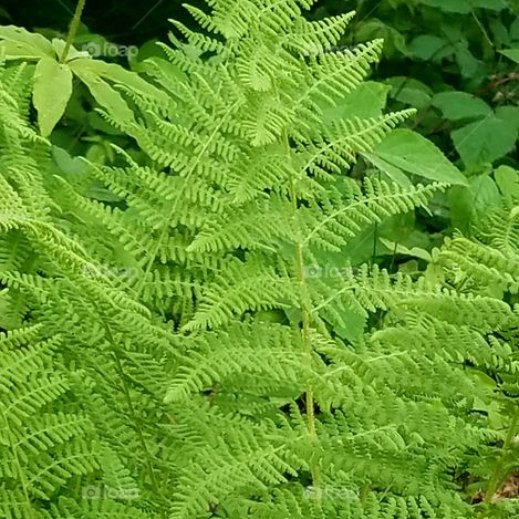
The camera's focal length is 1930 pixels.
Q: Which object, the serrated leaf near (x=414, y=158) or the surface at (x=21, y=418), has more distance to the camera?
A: serrated leaf near (x=414, y=158)
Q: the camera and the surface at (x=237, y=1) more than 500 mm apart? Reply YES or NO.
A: YES
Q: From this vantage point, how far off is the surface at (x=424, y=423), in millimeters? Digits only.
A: 952
